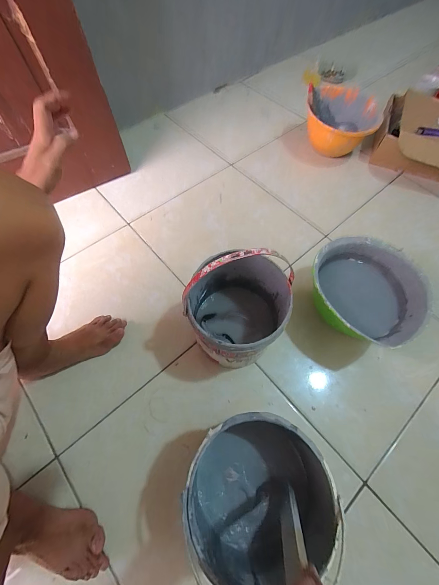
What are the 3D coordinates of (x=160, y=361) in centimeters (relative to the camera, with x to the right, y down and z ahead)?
(-13.0, 15.0, 54.1)

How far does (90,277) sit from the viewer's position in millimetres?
629

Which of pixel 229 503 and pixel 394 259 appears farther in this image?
pixel 394 259

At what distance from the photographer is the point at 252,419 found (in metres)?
0.329

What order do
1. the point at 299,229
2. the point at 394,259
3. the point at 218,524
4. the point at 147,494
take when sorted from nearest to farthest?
the point at 218,524, the point at 147,494, the point at 394,259, the point at 299,229

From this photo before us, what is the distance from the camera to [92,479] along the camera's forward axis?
455mm

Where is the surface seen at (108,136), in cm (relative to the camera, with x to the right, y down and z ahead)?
(-31.2, -43.7, 69.3)

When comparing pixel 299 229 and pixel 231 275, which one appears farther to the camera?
pixel 299 229

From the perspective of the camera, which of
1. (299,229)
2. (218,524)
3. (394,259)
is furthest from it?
(299,229)

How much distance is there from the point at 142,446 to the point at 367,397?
46.2 centimetres

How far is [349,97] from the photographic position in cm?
89.1

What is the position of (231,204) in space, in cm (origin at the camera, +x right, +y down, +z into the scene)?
(3.7, -27.6, 77.4)

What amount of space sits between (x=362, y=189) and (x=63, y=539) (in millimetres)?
1097

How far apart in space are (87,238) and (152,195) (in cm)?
23.8

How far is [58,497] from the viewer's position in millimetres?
440

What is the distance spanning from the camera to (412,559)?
40.7cm

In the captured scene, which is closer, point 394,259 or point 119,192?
point 394,259

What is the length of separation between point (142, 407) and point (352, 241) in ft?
1.895

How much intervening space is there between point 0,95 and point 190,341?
2.147 ft

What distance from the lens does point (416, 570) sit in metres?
0.401

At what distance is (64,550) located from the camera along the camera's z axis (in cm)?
37.3

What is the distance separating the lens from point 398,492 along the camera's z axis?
0.453 metres

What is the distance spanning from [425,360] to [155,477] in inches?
23.83
